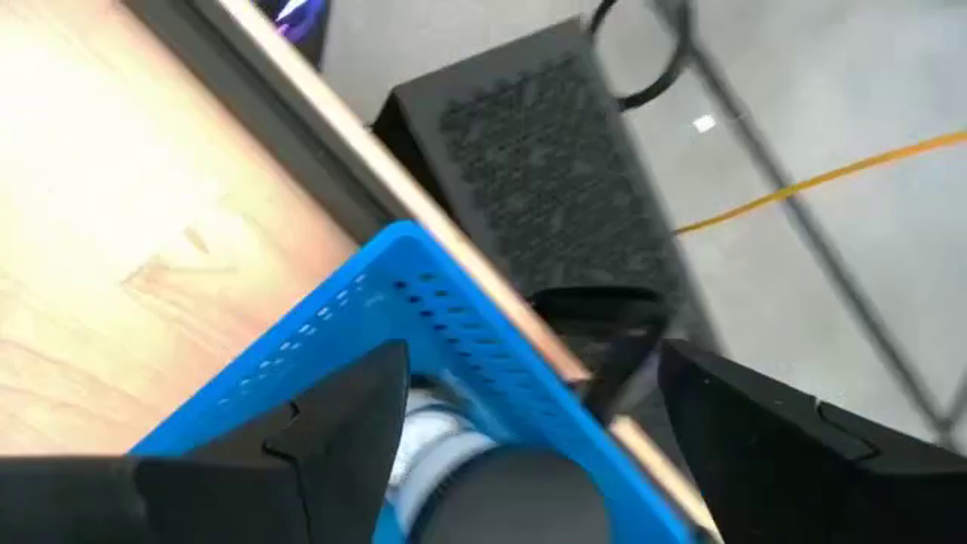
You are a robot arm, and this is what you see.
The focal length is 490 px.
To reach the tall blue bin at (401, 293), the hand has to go left.
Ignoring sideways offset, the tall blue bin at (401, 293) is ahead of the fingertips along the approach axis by 69 millimeters.
